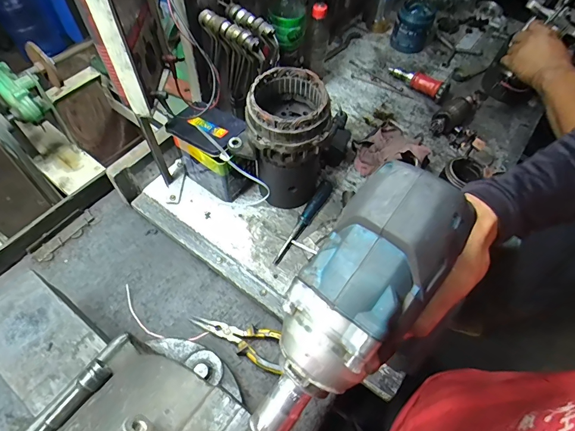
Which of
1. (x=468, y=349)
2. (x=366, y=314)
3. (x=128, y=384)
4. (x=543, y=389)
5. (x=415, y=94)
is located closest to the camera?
(x=366, y=314)

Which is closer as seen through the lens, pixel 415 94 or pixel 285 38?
pixel 285 38

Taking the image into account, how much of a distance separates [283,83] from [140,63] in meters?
0.221

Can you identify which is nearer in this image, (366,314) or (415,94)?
(366,314)

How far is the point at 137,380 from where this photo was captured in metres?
0.344

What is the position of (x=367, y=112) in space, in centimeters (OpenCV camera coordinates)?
(19.5, -25.1, 86.7)

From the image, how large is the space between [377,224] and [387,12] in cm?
110.3

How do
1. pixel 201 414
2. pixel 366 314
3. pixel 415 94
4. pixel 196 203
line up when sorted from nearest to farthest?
pixel 366 314
pixel 201 414
pixel 196 203
pixel 415 94

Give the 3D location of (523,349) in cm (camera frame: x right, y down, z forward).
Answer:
(94.6, 53.8, 142.3)

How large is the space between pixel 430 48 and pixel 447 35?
0.074 m

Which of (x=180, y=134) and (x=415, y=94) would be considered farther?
(x=415, y=94)

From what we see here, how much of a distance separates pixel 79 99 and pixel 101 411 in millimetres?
1540

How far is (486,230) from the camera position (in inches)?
9.06

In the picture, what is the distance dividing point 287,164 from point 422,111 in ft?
1.566

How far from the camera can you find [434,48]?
102.2cm

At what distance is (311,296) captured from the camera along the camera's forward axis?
0.594 ft

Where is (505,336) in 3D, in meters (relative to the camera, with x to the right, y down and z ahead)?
(0.891, 0.494, 1.455)

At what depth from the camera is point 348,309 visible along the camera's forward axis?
0.557 feet

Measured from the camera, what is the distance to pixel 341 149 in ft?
2.351

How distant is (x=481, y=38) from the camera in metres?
1.061

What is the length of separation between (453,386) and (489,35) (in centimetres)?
103.1

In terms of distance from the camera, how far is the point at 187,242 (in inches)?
26.31

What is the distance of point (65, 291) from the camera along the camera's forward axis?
63.7cm
